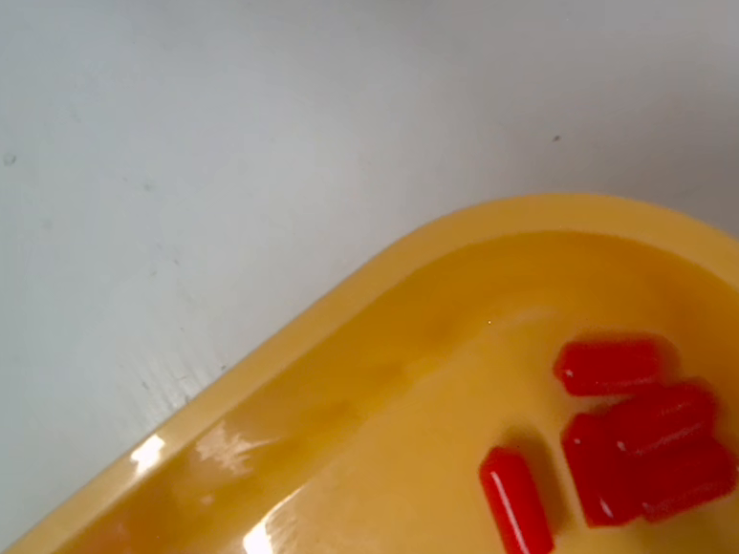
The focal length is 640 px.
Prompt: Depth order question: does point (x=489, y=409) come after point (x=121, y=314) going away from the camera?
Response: No

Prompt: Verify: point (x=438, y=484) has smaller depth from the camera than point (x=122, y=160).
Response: Yes

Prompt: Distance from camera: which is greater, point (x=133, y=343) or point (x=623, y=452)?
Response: Point (x=133, y=343)

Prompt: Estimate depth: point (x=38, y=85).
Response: Roughly 0.197 m

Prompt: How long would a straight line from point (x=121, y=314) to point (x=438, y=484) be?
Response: Roughly 0.096 m

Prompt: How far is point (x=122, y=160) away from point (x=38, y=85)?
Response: Roughly 0.035 m

